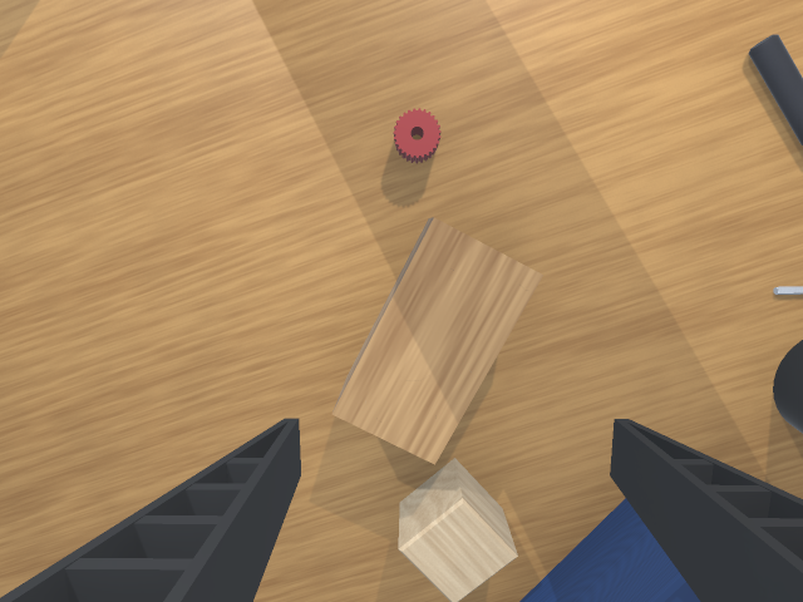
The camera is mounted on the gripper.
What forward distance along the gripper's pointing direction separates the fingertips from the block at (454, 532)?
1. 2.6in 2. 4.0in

2

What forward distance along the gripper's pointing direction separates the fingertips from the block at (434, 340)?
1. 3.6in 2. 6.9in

1

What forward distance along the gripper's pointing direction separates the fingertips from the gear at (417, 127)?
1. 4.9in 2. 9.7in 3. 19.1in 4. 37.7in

1

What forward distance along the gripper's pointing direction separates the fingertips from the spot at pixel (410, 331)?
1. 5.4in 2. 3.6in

2

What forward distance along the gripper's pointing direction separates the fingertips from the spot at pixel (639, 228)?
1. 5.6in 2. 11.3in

1

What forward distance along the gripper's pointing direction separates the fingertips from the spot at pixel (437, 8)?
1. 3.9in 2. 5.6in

2

